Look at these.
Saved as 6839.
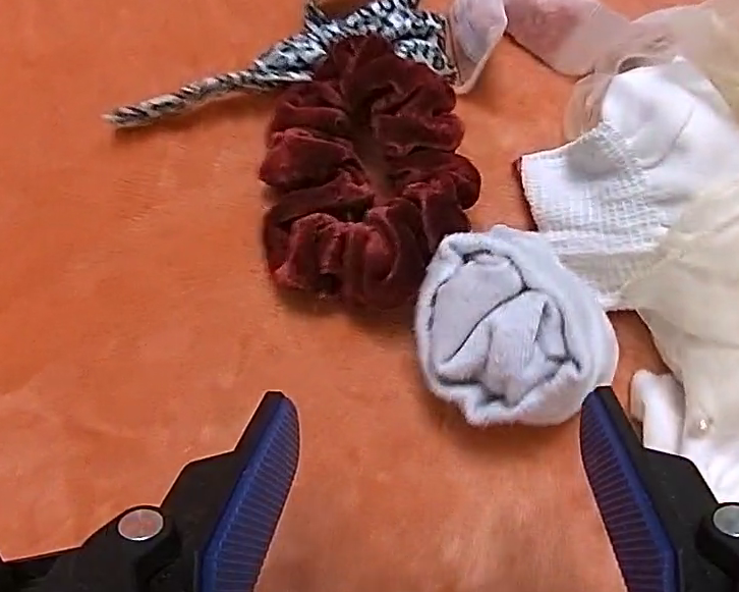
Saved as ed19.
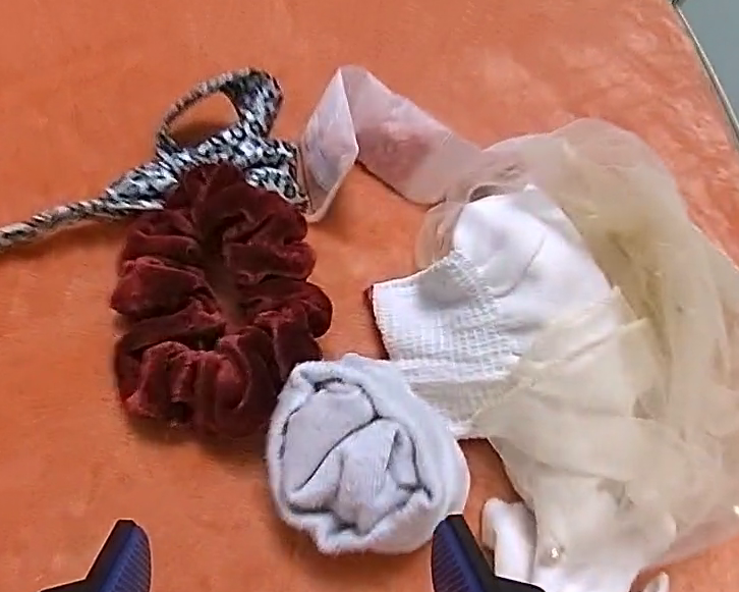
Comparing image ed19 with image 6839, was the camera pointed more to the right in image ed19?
yes
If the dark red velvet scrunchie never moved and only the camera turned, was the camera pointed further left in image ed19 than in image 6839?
no
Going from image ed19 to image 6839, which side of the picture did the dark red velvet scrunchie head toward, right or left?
right
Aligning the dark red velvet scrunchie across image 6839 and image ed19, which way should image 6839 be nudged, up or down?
down
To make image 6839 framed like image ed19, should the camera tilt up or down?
up
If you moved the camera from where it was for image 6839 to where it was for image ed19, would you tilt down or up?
up
